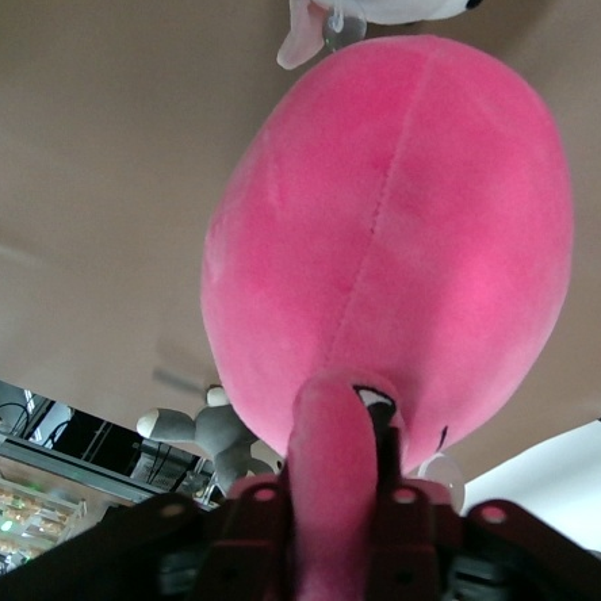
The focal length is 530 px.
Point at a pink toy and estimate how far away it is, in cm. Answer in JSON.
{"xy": [390, 242], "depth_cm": 17.1}
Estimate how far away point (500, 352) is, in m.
0.180
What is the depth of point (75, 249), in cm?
70.2
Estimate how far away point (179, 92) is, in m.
0.478
